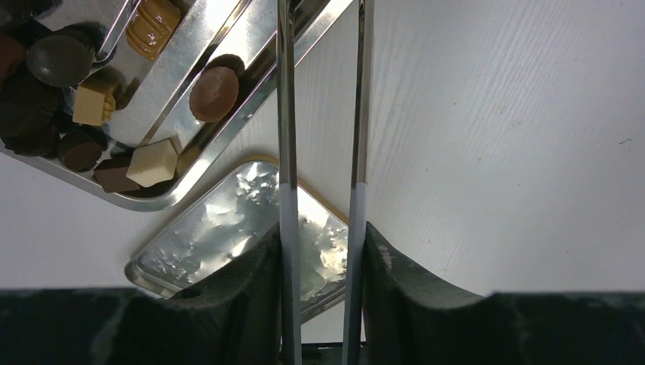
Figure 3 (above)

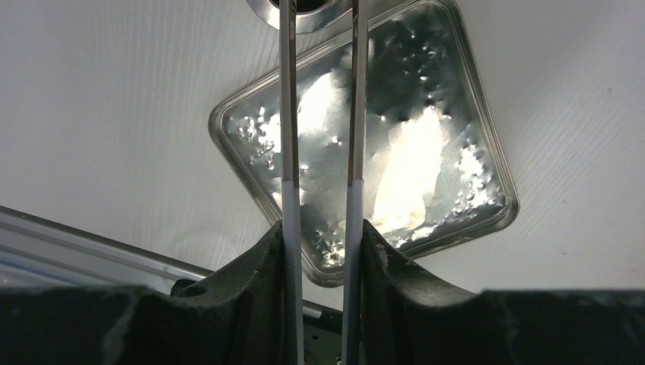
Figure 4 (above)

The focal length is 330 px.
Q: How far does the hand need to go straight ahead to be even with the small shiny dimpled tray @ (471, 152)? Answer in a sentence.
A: The small shiny dimpled tray @ (471, 152) is 0.090 metres ahead.
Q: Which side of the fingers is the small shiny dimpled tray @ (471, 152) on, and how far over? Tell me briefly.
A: 0.109 metres right, approximately.
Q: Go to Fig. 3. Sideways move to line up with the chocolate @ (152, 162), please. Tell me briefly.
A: Roughly 0.112 metres left.
